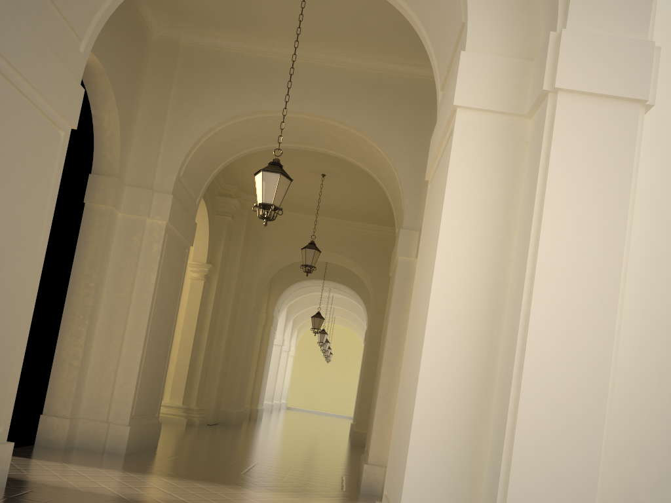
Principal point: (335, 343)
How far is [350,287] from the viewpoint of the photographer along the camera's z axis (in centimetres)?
2187

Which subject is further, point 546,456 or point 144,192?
point 144,192

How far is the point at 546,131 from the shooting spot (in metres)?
3.84

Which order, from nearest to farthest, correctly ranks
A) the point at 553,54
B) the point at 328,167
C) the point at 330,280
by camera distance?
1. the point at 553,54
2. the point at 328,167
3. the point at 330,280

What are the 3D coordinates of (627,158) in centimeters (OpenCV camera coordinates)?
(192, -121, 378)

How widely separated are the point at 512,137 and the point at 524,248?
933 mm

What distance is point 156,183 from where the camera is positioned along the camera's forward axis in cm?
889

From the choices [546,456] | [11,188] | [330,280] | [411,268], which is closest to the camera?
[546,456]

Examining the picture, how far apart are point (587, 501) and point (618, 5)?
10.8ft

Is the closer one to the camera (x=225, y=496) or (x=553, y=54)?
(x=553, y=54)

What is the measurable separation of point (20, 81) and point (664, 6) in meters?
6.16

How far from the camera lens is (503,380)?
3891 mm

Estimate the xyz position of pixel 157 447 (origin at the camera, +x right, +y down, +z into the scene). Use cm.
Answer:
(-306, 179, 988)

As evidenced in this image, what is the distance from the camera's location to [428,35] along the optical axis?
555 cm

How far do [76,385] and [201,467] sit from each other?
2.13 metres

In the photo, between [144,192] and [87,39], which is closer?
[87,39]

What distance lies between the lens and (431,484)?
13.1 ft

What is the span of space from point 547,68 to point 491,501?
9.55 feet

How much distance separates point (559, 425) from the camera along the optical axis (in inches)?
143

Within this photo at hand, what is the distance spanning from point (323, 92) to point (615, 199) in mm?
6357

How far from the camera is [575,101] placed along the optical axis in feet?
12.5

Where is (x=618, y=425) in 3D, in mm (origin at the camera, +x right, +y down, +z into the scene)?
(2656, 774, 5390)

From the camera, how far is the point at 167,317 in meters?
9.56
